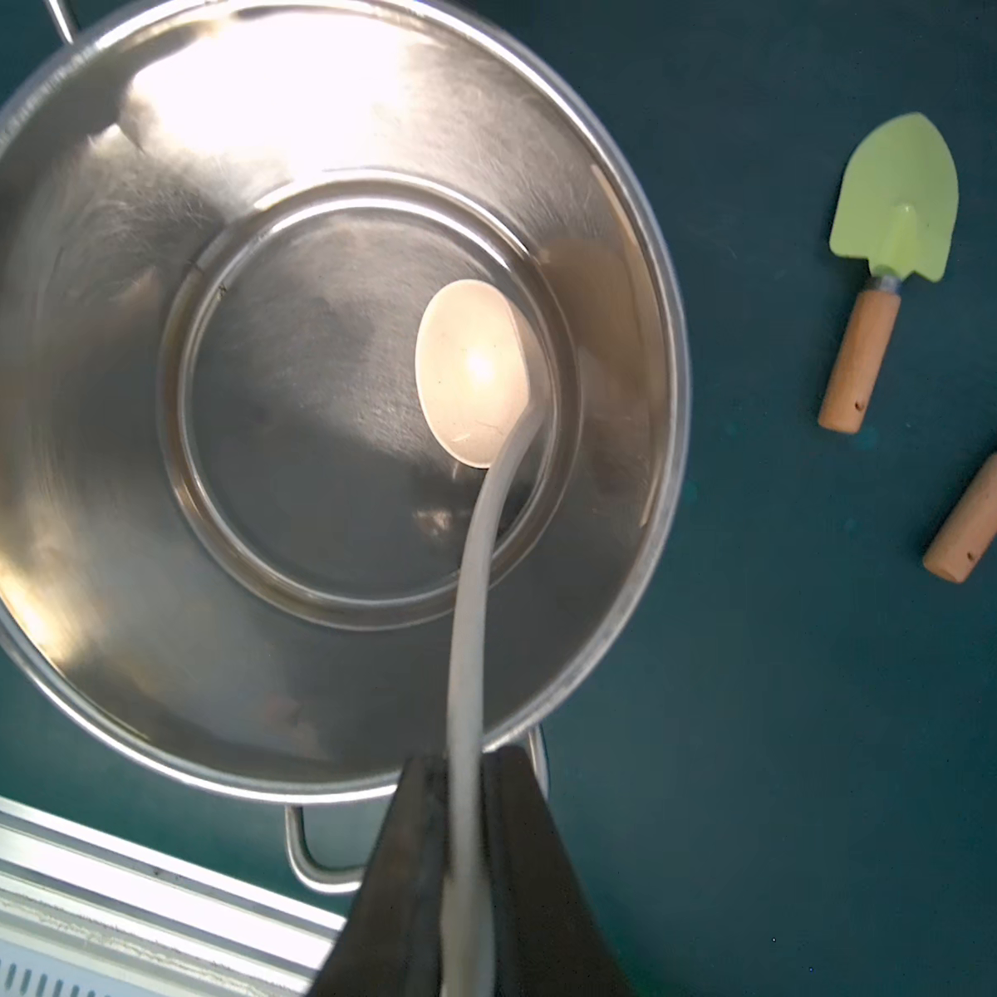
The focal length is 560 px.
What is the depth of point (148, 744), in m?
0.188
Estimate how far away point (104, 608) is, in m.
0.226
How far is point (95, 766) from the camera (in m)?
0.369
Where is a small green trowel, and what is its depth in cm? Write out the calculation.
Position in the image: (901, 184)
Edge pixels: (847, 432), (918, 113)
Size in pixels = sqrt((918 - 847)^2 + (432 - 113)^2) = 327 px
Real size: about 19.2 cm
Distance = focal length * real size / size in pixels = 560 * 19.2 / 327 = 32.9 cm
